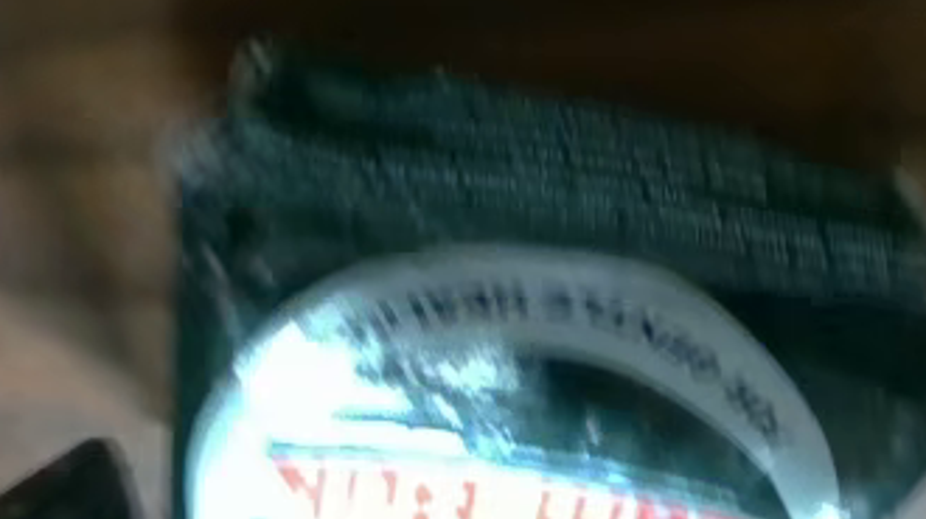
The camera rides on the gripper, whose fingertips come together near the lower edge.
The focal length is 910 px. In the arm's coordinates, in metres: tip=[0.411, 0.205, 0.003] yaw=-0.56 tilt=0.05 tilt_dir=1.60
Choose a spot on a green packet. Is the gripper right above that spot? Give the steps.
Green packet: pixel (576, 343)
Going straight down, the gripper lands at: (531, 503)
Error right in the picture ~ 0.004 m
Error up in the picture ~ 0.026 m
Picture right, in the arm's axes = (cos(yaw), sin(yaw)) = (cos(-0.56), sin(-0.56)) = (0.847, -0.531)
Picture up, in the arm's axes = (-sin(yaw), cos(yaw)) = (0.531, 0.847)
Move = error right * picture right + error up * picture up = 0.004 * (0.847, -0.531) + 0.026 * (0.531, 0.847) = (0.017, 0.020) m
Goal = tip + move = (0.411, 0.205) + (0.017, 0.020) = (0.428, 0.225) m
Length of the move = sqrt(0.017**2 + 0.020**2) = 0.026 m
Lined up (within 0.02 m)? 0.026 >= 0.02, so no
